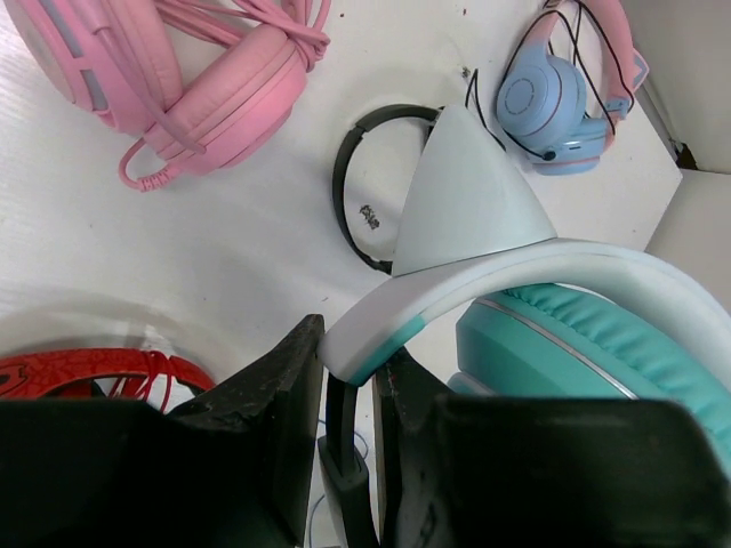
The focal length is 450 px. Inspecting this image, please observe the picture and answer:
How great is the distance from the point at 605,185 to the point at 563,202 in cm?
9.6

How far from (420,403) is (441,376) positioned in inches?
19.71

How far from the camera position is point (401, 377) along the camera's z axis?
94mm

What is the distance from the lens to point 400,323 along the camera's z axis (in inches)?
4.43

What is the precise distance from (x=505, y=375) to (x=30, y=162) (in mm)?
299

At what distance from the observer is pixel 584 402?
0.111ft

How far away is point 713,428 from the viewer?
0.371 ft

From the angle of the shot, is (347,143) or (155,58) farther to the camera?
(347,143)

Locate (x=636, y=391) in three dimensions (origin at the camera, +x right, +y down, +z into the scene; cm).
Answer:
(7.0, 2.9, 11.4)

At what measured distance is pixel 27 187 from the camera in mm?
274

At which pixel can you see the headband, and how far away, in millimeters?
(514, 280), 117 millimeters

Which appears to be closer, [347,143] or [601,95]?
[347,143]

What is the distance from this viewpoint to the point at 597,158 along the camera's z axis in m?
0.465

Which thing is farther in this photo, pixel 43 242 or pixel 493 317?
pixel 43 242

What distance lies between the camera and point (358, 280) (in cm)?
44.0

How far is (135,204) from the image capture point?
1.018 ft

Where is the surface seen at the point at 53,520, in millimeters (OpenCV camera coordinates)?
(-20, 15, 28)

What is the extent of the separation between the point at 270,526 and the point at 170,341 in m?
0.318

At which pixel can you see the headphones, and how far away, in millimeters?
(594, 343), 122 millimeters
